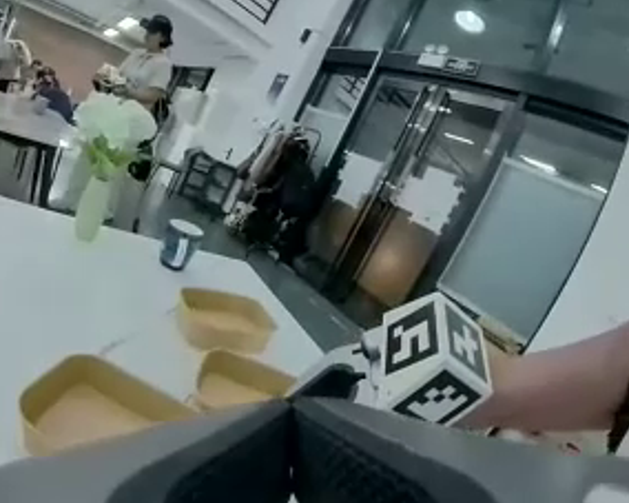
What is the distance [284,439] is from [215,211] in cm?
420.8

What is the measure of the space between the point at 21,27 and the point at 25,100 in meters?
2.97

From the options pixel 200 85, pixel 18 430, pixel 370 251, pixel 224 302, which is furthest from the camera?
pixel 200 85

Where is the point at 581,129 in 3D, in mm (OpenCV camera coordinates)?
(2154, -946, 2216)

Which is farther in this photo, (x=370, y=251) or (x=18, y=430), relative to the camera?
(x=370, y=251)

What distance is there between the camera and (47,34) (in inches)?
122.73

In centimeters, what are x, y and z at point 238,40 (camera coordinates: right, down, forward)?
(-100.0, -283.5, 395.1)

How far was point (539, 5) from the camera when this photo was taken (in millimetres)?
2424

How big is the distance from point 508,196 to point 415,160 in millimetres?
942

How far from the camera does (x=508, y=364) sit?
0.844ft

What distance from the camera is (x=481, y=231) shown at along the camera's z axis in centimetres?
267.0

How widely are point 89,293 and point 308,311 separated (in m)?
2.55

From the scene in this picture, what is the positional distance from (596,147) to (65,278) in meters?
3.21

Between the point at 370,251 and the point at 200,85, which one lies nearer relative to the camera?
the point at 370,251

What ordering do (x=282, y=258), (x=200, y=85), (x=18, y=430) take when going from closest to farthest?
1. (x=18, y=430)
2. (x=282, y=258)
3. (x=200, y=85)

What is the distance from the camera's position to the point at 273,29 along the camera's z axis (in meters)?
4.17

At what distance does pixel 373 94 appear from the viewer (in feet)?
11.54

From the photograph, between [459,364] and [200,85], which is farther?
[200,85]

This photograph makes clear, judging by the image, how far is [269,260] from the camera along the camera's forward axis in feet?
12.24

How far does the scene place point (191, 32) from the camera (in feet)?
12.68

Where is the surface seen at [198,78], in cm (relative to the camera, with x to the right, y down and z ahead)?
(-184.8, -278.4, 479.8)

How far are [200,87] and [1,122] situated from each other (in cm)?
431.3

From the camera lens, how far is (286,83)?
3.83 m
